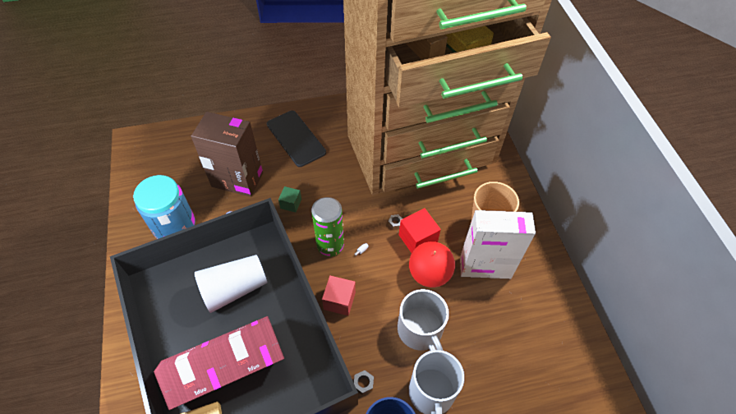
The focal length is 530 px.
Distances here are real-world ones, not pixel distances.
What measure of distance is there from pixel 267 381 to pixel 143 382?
194 millimetres

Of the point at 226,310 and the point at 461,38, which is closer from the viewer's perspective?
the point at 461,38

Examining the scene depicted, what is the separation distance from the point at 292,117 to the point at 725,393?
0.943 metres

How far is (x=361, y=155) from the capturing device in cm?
111.7

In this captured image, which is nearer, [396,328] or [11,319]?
[396,328]

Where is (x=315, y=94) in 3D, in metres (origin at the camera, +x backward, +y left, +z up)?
(-2.407, 0.239, 0.509)

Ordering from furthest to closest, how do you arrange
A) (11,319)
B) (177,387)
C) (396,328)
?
(11,319) > (396,328) > (177,387)

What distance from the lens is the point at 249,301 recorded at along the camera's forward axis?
97.7 centimetres

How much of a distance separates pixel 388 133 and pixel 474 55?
22.4 centimetres

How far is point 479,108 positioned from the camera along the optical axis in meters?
0.913

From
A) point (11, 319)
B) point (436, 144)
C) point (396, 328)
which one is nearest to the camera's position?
point (396, 328)

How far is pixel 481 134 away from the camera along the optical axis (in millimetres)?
1040

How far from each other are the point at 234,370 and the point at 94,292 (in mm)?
1271

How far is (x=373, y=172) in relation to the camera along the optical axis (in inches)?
41.18

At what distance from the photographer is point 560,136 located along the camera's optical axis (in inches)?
40.57

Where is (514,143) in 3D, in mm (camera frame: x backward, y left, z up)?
(-1242, -341, 148)

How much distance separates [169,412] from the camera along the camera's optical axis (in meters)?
0.869

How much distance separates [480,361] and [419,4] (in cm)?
59.0

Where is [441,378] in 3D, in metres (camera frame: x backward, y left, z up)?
(-0.903, -0.124, -0.290)

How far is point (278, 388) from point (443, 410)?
0.274m

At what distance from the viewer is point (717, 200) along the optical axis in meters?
2.105

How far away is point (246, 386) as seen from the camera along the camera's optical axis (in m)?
0.893

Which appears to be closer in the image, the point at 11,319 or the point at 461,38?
the point at 461,38
